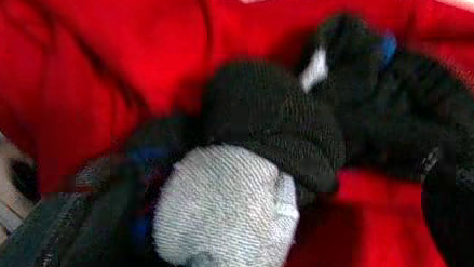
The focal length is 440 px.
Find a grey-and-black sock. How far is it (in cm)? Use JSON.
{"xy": [238, 204], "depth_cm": 8.4}
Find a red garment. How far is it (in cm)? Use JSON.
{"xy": [44, 43], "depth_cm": 13.5}
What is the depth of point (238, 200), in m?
0.084
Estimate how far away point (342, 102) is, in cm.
12.2
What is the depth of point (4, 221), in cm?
15.0
